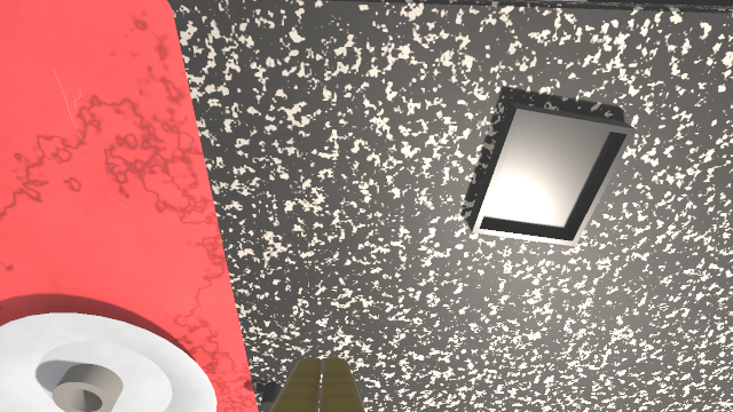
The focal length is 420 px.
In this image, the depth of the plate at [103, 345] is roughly 36.7 cm.
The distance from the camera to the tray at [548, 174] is 29.9 cm.
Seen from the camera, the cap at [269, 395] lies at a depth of 39.3 cm.
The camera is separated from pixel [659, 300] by 36.8 cm.
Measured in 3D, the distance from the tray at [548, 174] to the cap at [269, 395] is 30.8 cm.
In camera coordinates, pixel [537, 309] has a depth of 36.9 cm.
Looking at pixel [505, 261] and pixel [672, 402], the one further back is pixel [672, 402].
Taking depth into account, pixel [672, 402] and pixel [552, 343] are 17.4 cm apart.
